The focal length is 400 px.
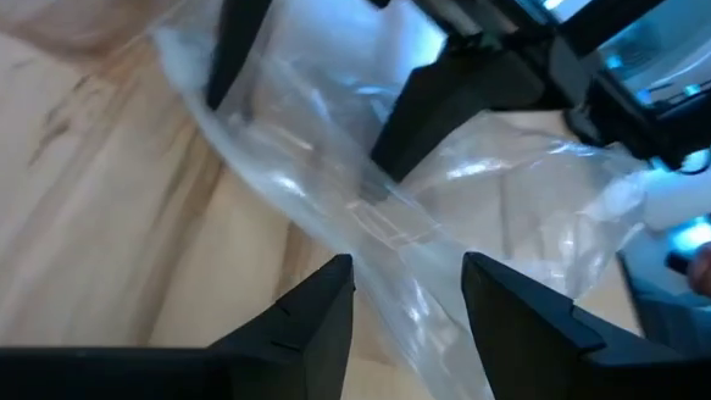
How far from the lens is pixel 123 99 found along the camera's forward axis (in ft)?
0.387

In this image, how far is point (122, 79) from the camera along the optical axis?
120mm

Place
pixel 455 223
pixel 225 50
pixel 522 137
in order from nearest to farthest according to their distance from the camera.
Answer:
pixel 225 50 → pixel 455 223 → pixel 522 137

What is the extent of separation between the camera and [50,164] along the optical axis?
9.9 cm

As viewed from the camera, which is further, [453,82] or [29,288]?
[453,82]

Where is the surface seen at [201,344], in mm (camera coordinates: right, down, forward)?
(-39, 37, 101)

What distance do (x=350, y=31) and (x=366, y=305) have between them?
0.486ft

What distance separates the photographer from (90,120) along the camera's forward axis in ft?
0.360

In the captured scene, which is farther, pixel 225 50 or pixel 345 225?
pixel 345 225

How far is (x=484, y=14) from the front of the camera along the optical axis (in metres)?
0.150

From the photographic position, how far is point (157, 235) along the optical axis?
0.107 meters

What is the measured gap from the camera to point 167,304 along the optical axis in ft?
0.330

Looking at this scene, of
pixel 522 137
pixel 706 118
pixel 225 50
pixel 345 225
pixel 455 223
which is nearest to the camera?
pixel 225 50

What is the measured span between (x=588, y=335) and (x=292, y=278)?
0.284ft

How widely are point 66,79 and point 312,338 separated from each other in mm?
104

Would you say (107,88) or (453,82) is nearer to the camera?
(107,88)

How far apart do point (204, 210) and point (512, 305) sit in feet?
0.290

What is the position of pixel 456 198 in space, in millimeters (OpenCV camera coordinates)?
(51, -1, 198)

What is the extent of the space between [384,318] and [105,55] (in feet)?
0.406

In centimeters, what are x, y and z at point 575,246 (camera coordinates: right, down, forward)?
(14.0, 3.0, 24.8)

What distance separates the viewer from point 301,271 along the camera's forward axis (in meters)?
0.129

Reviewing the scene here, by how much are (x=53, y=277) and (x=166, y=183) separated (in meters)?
0.036

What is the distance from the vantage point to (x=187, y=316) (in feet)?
0.335
